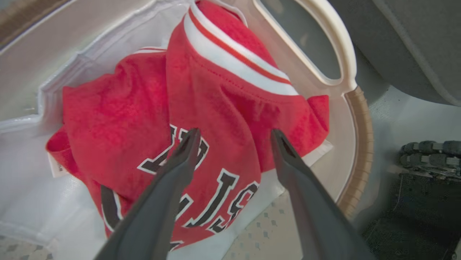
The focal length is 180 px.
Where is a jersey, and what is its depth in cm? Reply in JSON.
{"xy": [209, 84], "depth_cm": 10.2}
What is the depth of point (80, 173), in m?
0.15
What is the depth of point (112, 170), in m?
0.13
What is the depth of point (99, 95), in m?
0.14
